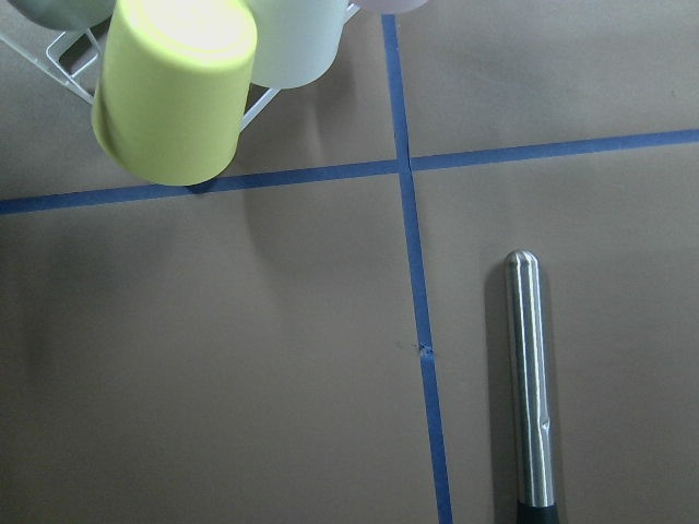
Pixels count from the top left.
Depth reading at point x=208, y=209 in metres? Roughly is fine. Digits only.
0.36
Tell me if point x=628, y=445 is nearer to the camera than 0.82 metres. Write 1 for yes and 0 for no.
1
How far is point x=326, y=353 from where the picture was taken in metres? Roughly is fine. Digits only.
0.36
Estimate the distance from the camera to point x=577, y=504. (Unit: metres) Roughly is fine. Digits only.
0.36
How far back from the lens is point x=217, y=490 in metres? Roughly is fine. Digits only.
0.35
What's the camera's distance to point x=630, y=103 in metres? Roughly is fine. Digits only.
0.37
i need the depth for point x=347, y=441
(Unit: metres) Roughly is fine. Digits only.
0.36
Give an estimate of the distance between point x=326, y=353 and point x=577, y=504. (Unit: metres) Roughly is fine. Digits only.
0.21
